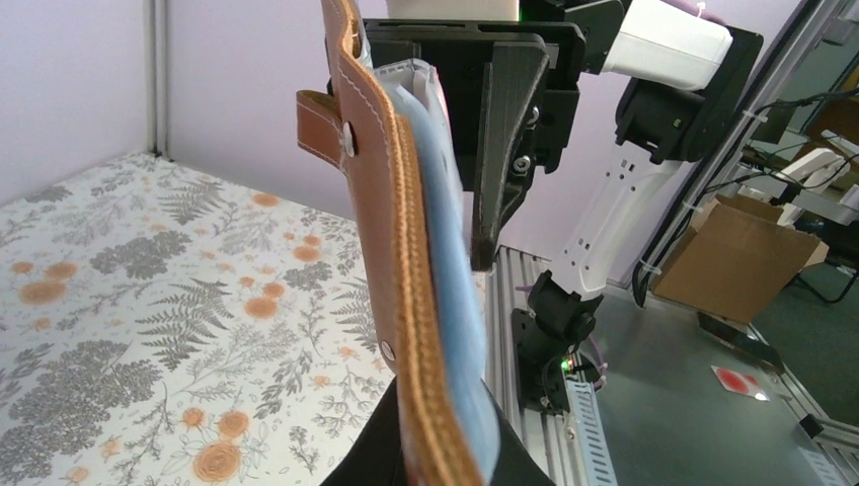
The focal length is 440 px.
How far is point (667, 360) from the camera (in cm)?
75.2
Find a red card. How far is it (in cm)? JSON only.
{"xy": [740, 384], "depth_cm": 75.5}
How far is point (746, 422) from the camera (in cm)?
67.7
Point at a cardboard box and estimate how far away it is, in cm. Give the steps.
Position in the image: (737, 257)
Edge pixels: (712, 313), (777, 208)
Apparent span = √((777 - 712)² + (313 - 208)²) = 123 px
Actual span ≈ 24.6 cm
Depth = focal length · actual span / apparent span = 440 · 24.6 / 123 = 88.0 cm
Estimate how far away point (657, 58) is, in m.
0.352
